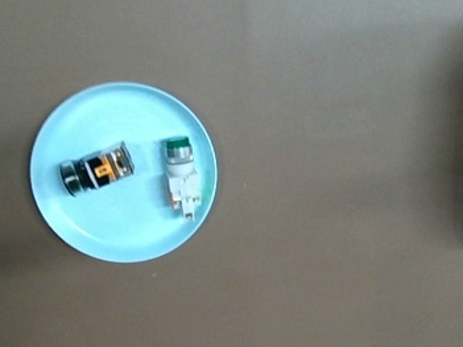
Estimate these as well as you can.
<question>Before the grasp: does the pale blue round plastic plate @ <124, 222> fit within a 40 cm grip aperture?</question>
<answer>yes</answer>
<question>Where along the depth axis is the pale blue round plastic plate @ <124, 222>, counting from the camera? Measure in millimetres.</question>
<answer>544 mm</answer>
